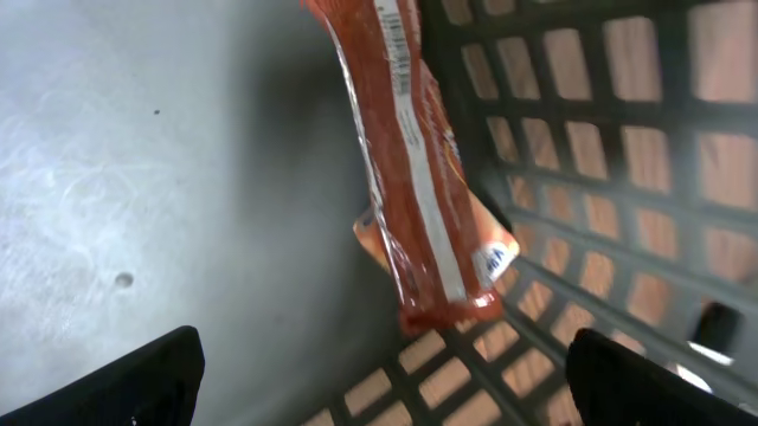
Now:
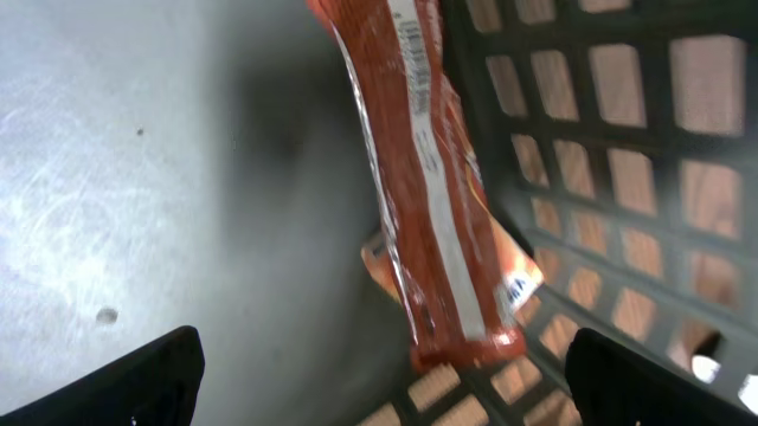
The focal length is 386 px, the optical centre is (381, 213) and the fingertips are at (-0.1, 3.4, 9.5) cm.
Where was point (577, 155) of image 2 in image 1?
[544, 132]
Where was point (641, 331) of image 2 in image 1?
[602, 289]
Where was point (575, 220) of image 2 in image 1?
[546, 193]
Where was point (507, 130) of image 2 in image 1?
[483, 113]
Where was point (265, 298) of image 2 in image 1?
[266, 267]
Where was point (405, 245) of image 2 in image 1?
[391, 212]
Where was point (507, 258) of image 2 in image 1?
[485, 229]
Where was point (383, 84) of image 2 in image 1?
[369, 67]
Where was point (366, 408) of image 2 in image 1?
[359, 374]
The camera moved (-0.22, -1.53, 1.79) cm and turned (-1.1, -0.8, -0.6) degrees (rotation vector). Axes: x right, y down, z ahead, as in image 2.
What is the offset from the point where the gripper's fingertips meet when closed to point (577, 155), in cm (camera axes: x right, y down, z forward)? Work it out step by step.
Same point in image 1: (544, 132)
Lens distortion: small
With the camera's turn undone = (544, 132) rotated by (1.1, 0.8, 0.6) degrees = (552, 125)
Parallax in y = 125 - 155 = -30 px
Pixels from centre = 125 - 213 = -88 px
Depth = (focal length * move down - pixels from centre * move ahead) / parallax = (386 * (-1.53) - (-88) * 1.79) / (-30) = (-590.58 - (-157.52)) / (-30) = -433.06 / (-30) = 14.4 cm
Right of the camera = (x - centre x) * depth / focal length = (577 - 381) * 14.4 / 386 = 7.3 cm
Down from the camera = (y - centre y) * depth / focal length = (155 - 213) * 14.4 / 386 = -2.2 cm
Offset = (right, down, depth) - fingertips = (7.3, -2.2, 14.4) - (-0.1, 3.4, 9.5) = (7.4, -5.6, 4.9) cm
Between the fingers? no
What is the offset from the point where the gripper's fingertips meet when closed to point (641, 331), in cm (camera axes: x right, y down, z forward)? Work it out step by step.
Same point in image 1: (602, 289)
Lens distortion: small
With the camera's turn undone = (602, 289) rotated by (1.1, 0.8, 0.6) degrees = (608, 284)
Parallax in y = 284 - 331 = -47 px
Pixels from centre = 284 - 213 = 71 px
Depth = (focal length * move down - pixels from centre * move ahead) / parallax = (386 * (-1.53) - 71 * 1.79) / (-47) = (-590.58 - 127.09) / (-47) = -717.67 / (-47) = 15.3 cm
Right of the camera ~ 10.5 cm
Down from the camera ~ 4.8 cm
Offset = (right, down, depth) - fingertips = (10.5, 4.8, 15.3) - (-0.1, 3.4, 9.5) = (10.6, 1.4, 5.8) cm
Between the fingers? no
